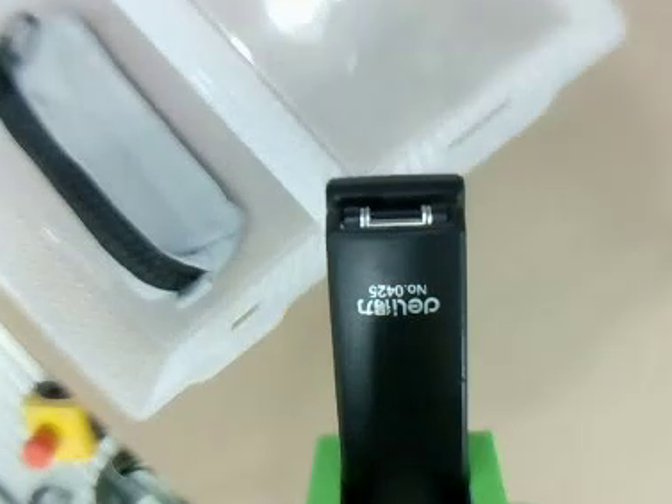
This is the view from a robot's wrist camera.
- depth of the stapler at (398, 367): 4.7 in
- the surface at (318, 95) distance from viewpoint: 17.2 in
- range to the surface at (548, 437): 20.5 in
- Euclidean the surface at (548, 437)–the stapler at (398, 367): 18.0 in
